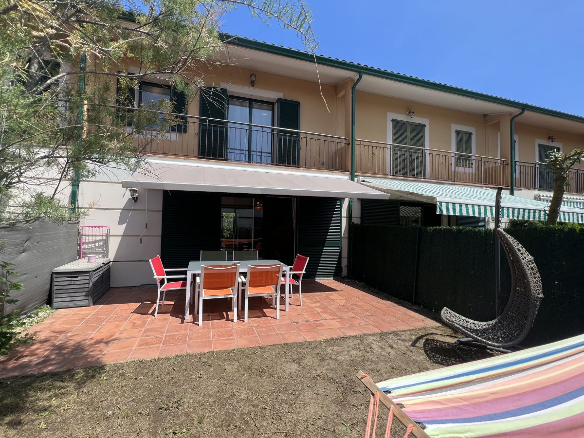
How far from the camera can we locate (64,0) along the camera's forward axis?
2.40 m

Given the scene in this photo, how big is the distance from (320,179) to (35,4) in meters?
6.89

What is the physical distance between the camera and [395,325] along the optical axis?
5.33m

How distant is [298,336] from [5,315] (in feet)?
16.2

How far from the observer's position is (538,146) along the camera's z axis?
1387 centimetres

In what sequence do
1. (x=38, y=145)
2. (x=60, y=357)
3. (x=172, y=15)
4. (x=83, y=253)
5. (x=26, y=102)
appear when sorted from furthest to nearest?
(x=83, y=253)
(x=60, y=357)
(x=172, y=15)
(x=38, y=145)
(x=26, y=102)

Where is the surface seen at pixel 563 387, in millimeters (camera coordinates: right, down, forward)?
(2244, 1401, 2197)

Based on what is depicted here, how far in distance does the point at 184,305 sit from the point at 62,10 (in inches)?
222

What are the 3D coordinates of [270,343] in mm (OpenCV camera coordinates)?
(-384, 2130, 4304)

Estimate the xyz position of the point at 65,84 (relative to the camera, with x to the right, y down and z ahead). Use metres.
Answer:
(-2.46, -1.45, 2.63)

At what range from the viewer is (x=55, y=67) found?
2.74 metres

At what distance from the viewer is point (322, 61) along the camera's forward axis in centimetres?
835

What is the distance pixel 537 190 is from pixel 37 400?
17718 millimetres

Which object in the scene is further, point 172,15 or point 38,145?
point 172,15

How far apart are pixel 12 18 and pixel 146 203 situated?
6046mm

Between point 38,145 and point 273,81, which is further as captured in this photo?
point 273,81

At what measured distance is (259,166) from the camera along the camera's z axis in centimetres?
811

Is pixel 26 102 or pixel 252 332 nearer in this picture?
pixel 26 102

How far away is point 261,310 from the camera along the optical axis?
5.95 m

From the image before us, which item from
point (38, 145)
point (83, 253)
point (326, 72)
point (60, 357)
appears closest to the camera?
point (38, 145)

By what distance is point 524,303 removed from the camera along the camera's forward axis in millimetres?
4165

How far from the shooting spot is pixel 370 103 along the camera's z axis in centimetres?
1079

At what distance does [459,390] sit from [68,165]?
14.1ft
